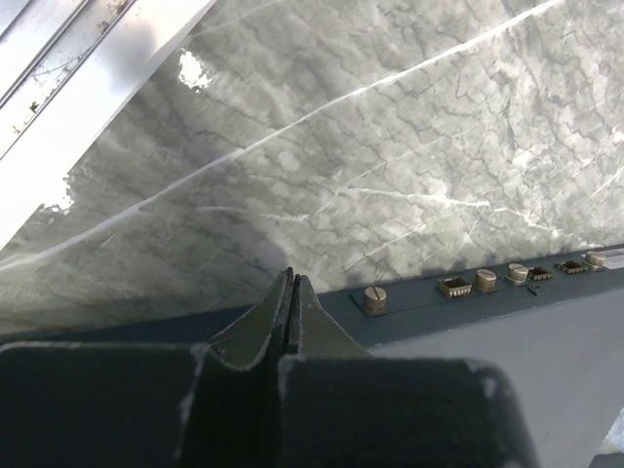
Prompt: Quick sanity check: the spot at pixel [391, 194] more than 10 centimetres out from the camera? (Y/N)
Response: Y

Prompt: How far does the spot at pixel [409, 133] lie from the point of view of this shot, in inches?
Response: Approximately 6.6 inches.

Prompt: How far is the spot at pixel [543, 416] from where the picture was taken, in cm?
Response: Its depth is about 24.2 centimetres.

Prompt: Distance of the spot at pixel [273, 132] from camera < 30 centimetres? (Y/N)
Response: Y

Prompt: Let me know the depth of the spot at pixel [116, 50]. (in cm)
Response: Roughly 11.5 centimetres from the viewpoint.

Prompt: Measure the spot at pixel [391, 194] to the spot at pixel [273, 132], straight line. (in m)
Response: approx 0.065 metres

